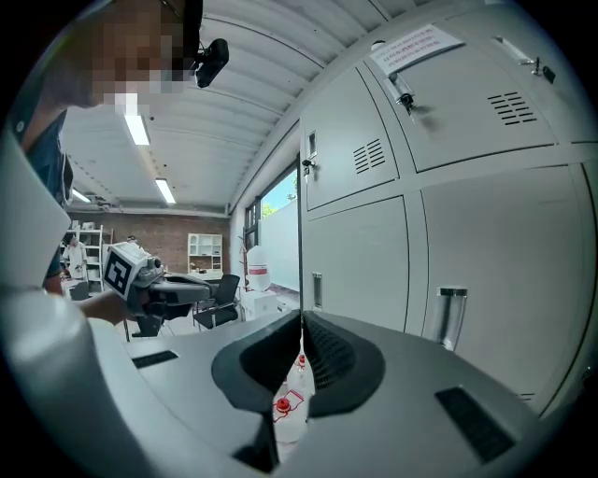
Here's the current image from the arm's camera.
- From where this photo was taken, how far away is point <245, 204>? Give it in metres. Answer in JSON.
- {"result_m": 3.544}
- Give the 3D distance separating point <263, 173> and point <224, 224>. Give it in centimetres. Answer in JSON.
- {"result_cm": 274.2}
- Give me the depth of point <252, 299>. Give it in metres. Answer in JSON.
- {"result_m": 1.354}
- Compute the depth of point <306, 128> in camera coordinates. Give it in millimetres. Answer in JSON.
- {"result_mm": 440}
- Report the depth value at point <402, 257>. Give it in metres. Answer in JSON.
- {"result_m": 0.207}
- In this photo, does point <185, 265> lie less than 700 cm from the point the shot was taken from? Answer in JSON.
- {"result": true}
